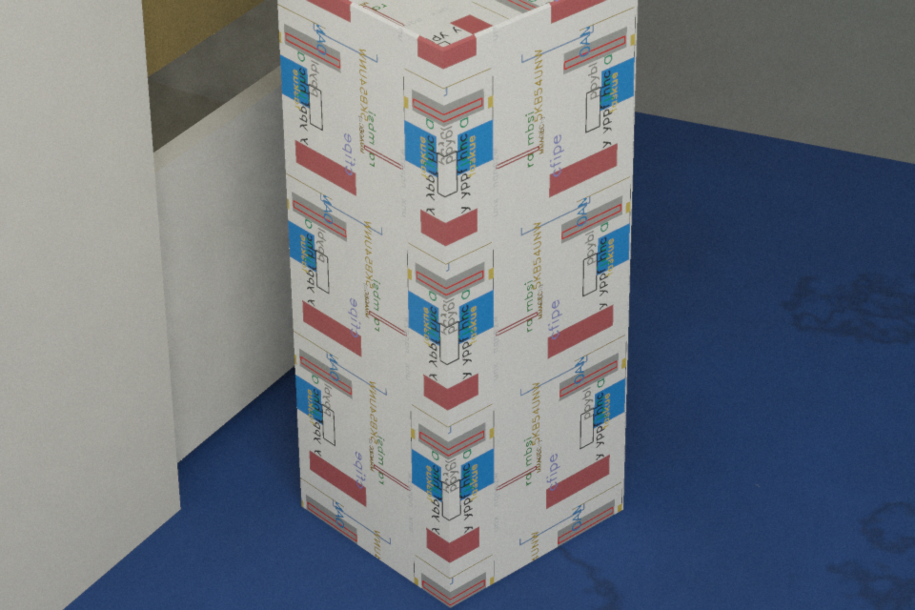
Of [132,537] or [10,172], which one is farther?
[132,537]

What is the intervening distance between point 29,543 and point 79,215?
98 mm

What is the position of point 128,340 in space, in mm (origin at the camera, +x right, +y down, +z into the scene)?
(-97, 10, 813)

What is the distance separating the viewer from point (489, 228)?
30.07 inches

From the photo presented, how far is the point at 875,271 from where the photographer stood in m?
0.982

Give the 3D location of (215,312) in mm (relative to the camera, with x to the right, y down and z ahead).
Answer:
(-76, 2, 871)

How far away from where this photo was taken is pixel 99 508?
0.825 meters

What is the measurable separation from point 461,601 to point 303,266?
0.111m

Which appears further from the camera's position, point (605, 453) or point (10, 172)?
point (605, 453)

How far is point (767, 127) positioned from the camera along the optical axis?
8.434 ft

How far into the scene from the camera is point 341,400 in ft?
2.702

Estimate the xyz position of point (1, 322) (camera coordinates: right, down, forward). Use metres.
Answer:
(-0.125, 0.005, 0.757)

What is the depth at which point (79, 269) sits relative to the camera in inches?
30.78

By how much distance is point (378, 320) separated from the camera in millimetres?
793

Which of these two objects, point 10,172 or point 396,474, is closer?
point 10,172

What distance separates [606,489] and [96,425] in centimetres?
15.8

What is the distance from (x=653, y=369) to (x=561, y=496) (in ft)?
0.346

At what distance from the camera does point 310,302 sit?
0.817 meters

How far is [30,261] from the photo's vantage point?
0.761m

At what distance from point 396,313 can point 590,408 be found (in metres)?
0.078

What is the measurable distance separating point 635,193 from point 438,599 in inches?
10.01
